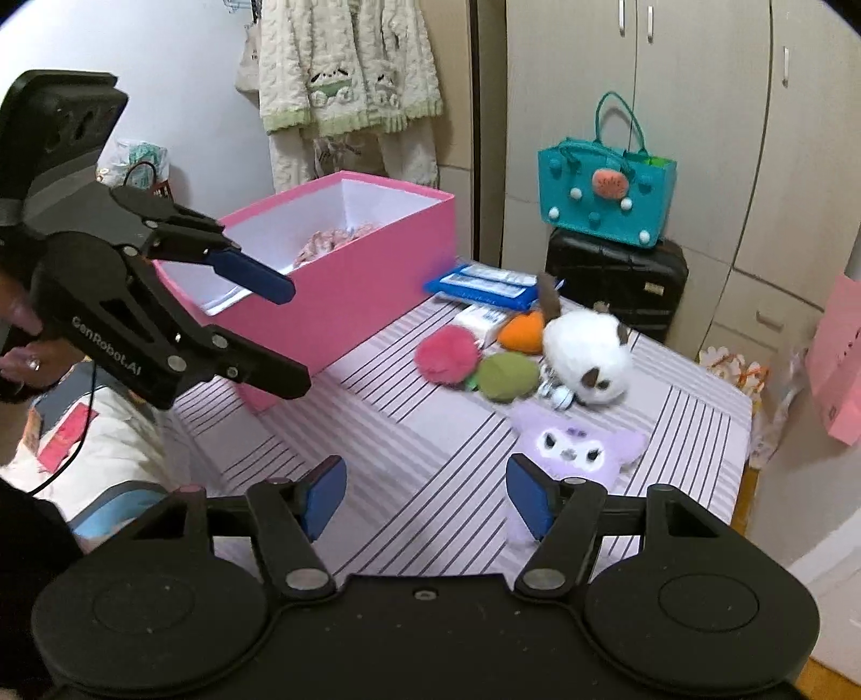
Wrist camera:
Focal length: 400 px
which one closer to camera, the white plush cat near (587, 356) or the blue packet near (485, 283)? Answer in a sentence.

Between the white plush cat near (587, 356) and the blue packet near (485, 283), the one more in the foreground is the white plush cat.

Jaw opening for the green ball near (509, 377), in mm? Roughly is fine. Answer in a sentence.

To grasp the green ball near (509, 377), the gripper must open about 52 mm.

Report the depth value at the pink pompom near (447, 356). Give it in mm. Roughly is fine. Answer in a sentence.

Measured from the camera, the pink pompom near (447, 356) is 321 mm away.

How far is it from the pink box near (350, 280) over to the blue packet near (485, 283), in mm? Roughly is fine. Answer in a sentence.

From the pink box near (350, 280) to the blue packet near (485, 283) it is 136 mm.

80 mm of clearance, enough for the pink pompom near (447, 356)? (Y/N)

Y

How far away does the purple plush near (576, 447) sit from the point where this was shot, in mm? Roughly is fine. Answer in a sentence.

Along the camera's viewing axis, the purple plush near (576, 447) is 248 mm out.

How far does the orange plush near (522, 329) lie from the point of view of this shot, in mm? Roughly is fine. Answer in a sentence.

Along the camera's viewing axis, the orange plush near (522, 329) is 352 mm out.

